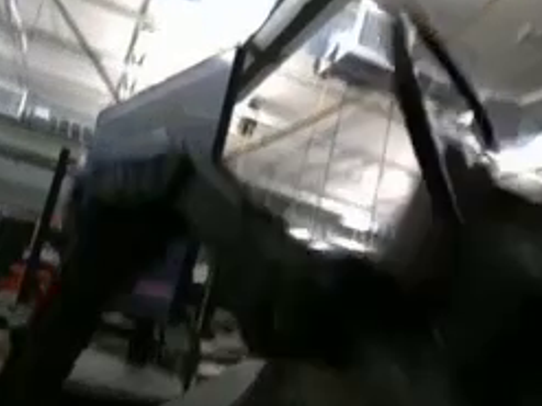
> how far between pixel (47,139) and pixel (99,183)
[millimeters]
5375 mm
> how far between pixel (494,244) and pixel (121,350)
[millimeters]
1360 mm
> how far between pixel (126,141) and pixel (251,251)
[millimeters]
1091 mm
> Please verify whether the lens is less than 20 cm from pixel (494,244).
No
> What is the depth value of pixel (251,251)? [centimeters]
40.8 cm
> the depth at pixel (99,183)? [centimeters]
54.5 cm
